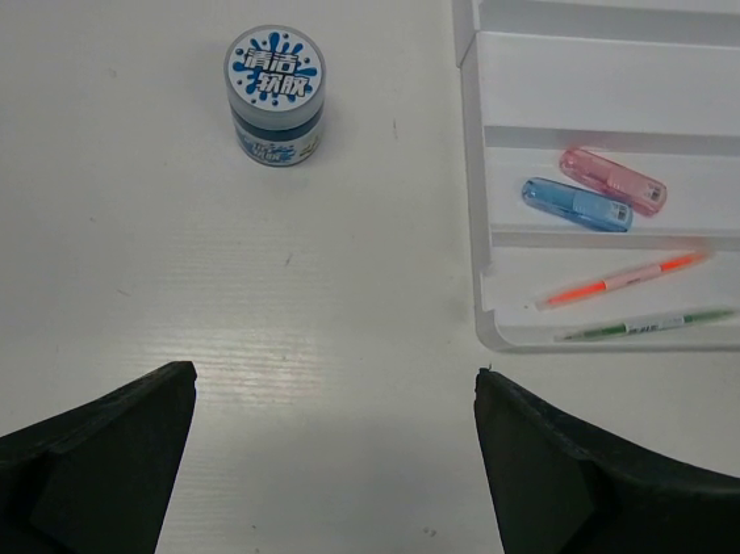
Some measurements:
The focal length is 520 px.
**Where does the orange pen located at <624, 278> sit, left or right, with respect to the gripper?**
right

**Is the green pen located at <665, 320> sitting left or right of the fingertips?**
right

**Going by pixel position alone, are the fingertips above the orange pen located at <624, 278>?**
no

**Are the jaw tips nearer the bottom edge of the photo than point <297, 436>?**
no

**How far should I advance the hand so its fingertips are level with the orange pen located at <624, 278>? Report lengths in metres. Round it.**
0.19

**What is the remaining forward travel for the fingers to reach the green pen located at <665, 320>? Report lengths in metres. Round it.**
0.17

